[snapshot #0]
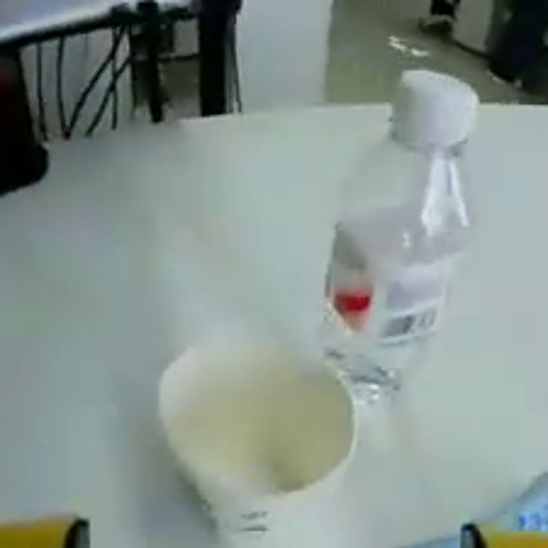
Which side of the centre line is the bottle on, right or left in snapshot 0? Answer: right
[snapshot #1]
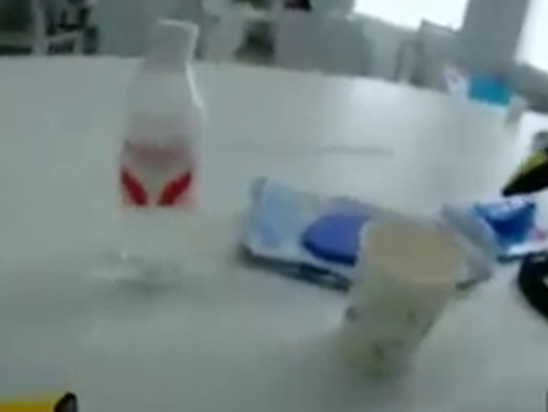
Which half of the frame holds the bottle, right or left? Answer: left
